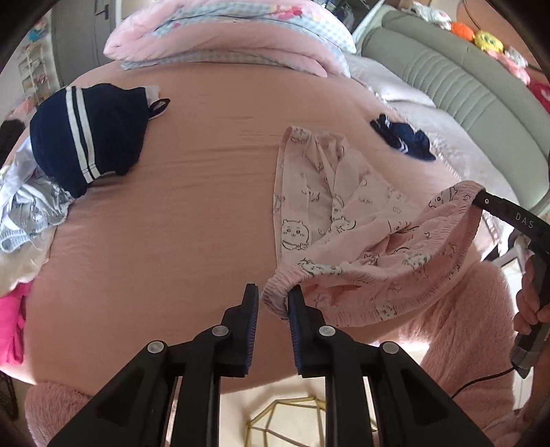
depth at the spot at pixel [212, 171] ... 10.4 inches.
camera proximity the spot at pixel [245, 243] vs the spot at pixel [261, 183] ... The spot at pixel [245, 243].
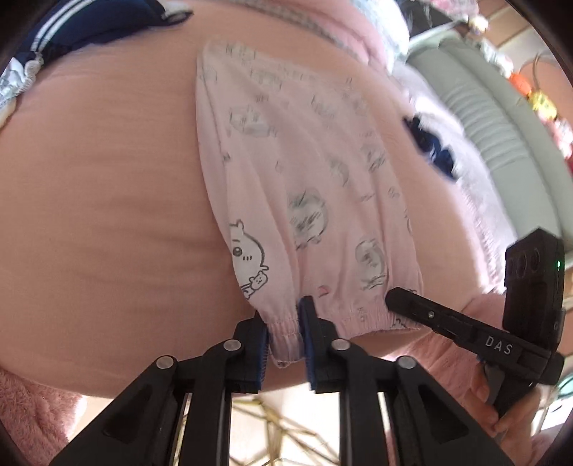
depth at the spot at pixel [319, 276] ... 5.6 inches.
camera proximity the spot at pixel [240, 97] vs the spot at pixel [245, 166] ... The spot at pixel [245, 166].
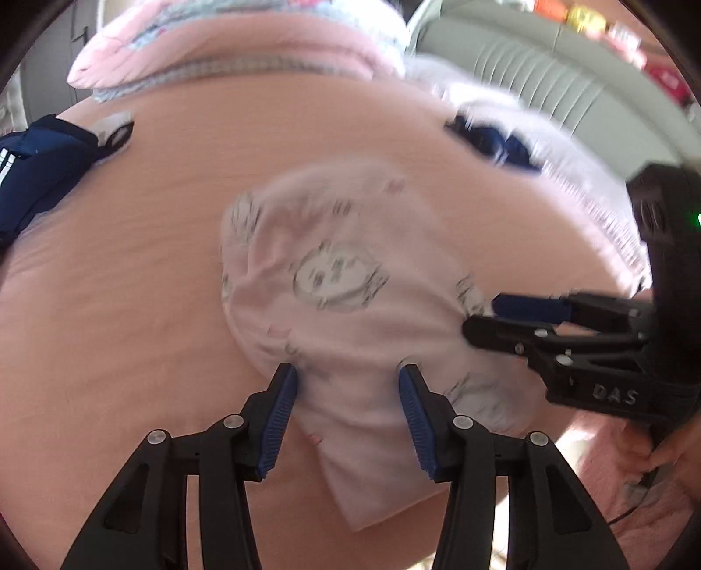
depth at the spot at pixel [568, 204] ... 13.4 inches.
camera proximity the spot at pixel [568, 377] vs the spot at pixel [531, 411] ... The spot at pixel [568, 377].
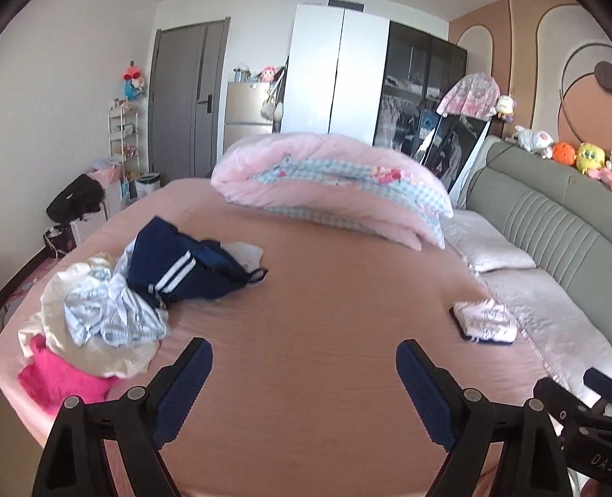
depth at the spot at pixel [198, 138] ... 87.5 inches.
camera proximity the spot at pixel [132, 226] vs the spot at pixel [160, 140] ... The spot at pixel [132, 226].
